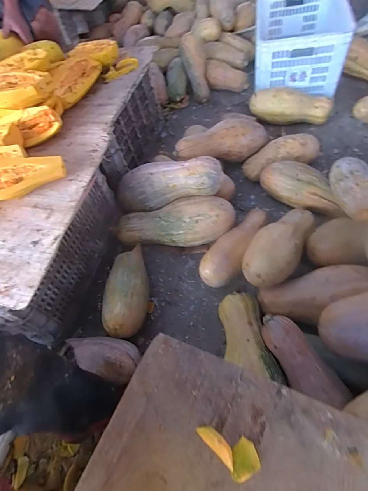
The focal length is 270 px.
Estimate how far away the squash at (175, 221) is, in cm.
87.5
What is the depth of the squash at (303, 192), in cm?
88.8
